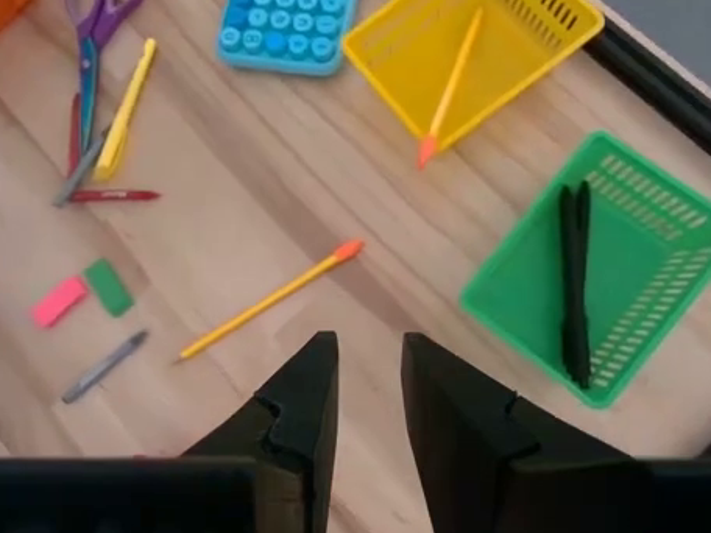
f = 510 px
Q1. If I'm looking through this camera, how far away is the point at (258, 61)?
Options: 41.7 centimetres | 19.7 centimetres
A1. 41.7 centimetres

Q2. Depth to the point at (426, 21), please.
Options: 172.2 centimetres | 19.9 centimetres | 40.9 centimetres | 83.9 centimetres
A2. 40.9 centimetres

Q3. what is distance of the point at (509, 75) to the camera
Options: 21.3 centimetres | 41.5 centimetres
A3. 41.5 centimetres

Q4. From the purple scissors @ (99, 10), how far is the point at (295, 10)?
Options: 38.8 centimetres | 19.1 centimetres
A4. 19.1 centimetres

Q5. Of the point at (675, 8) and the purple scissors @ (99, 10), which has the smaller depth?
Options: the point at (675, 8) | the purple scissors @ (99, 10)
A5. the purple scissors @ (99, 10)

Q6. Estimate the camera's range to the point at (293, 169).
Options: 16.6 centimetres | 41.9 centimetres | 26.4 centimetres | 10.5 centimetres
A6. 41.9 centimetres

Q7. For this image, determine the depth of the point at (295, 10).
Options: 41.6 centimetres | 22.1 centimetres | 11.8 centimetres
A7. 41.6 centimetres

